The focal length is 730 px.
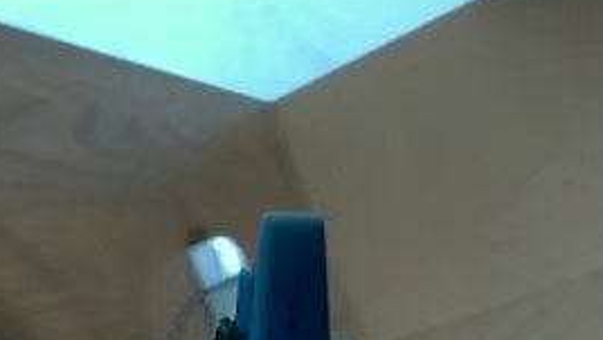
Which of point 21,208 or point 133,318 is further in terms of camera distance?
point 133,318

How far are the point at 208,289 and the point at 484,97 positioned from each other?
0.524 m

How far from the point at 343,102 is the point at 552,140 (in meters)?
0.310

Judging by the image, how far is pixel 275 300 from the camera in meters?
0.083

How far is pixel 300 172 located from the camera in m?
1.156

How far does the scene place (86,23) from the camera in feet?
2.147

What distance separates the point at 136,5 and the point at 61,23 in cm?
6.9

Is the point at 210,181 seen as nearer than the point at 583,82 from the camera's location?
Yes

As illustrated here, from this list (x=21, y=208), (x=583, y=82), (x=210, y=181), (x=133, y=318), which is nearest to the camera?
(x=21, y=208)

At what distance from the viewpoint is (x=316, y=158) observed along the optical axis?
3.763 ft

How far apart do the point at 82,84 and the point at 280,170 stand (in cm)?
46.5

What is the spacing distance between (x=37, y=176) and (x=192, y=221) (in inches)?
9.36

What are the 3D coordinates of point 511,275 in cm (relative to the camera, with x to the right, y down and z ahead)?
(28.9, 14.5, 103.0)

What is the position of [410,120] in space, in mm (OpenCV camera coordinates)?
(160, -75, 1088)

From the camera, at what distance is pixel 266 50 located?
0.925 m

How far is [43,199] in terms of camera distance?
1.809ft

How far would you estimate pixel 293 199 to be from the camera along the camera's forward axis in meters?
1.111

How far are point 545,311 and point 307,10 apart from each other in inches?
20.59

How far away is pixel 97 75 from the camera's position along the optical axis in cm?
70.7

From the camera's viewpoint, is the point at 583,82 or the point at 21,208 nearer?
the point at 21,208

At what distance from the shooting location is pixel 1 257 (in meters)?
0.484

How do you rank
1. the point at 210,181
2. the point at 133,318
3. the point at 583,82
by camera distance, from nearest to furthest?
the point at 133,318 < the point at 210,181 < the point at 583,82

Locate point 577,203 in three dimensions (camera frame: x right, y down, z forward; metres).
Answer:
(0.368, 0.044, 0.995)
